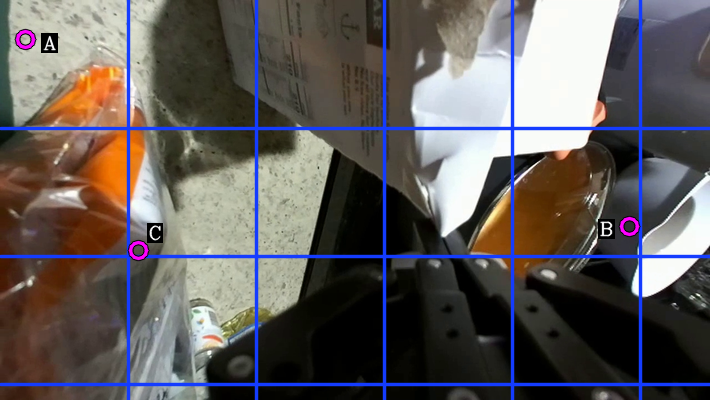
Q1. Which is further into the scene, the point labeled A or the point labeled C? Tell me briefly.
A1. It's the point labeled A.

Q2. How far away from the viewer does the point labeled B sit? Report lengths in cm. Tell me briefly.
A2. Maybe 71.3cm.

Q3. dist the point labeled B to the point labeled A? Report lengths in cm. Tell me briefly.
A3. Roughly 85.2cm.

